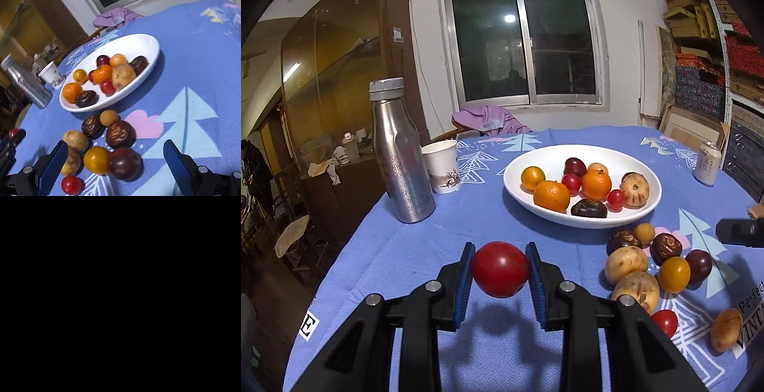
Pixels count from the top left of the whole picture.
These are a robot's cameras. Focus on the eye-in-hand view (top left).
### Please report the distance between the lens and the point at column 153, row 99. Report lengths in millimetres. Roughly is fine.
212mm

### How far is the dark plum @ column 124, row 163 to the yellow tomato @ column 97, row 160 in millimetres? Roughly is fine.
39mm

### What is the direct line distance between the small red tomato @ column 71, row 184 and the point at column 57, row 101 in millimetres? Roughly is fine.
290mm

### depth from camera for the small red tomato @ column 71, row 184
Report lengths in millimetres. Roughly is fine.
149mm

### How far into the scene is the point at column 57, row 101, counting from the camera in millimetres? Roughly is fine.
386mm

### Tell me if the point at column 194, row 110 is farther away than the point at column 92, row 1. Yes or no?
No

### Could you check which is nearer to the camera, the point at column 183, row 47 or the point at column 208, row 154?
The point at column 208, row 154

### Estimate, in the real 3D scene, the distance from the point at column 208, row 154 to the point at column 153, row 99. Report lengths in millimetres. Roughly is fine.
120mm

